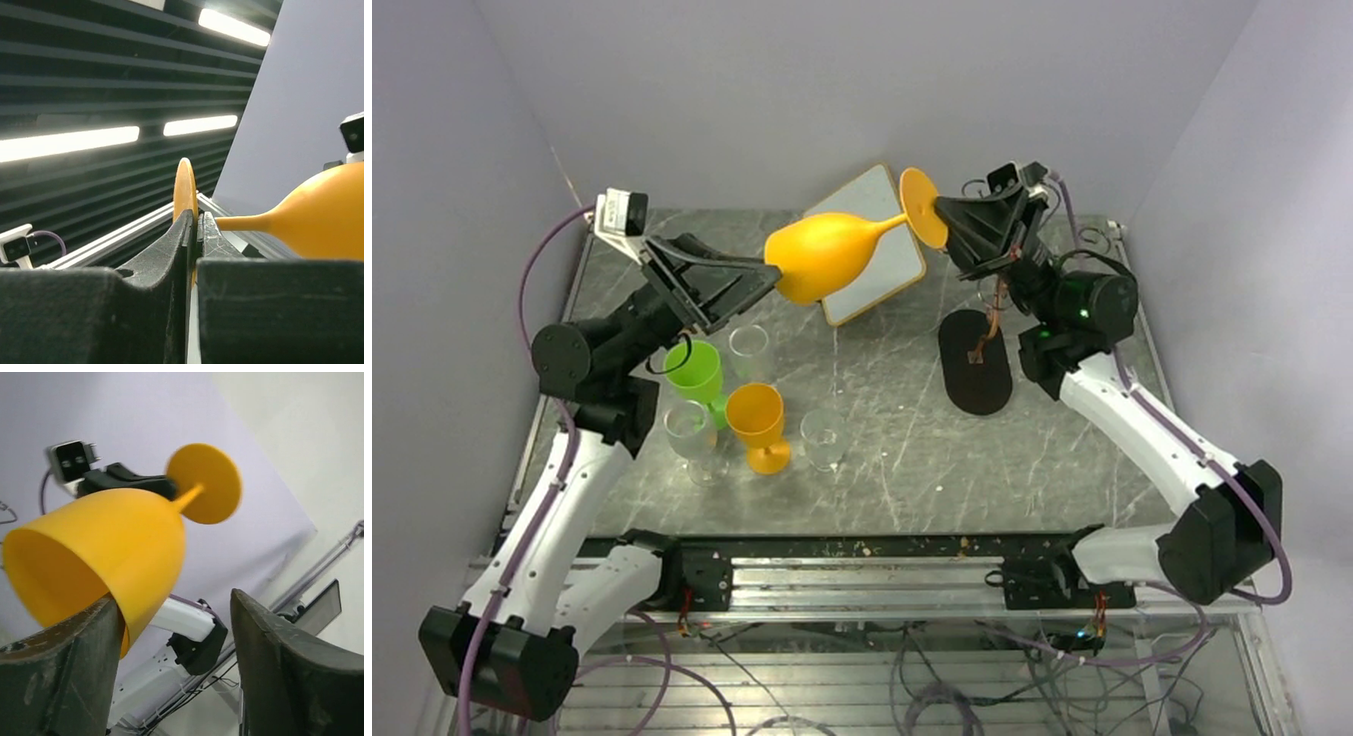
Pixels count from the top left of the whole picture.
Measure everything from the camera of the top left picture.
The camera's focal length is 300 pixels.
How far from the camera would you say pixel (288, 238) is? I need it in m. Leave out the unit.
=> 0.17
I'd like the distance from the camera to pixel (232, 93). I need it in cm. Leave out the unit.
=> 315
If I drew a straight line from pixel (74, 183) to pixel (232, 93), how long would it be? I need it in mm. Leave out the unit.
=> 1847
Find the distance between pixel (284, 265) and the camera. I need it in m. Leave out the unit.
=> 0.03
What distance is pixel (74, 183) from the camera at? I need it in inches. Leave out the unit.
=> 87
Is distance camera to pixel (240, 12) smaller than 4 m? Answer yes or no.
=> yes
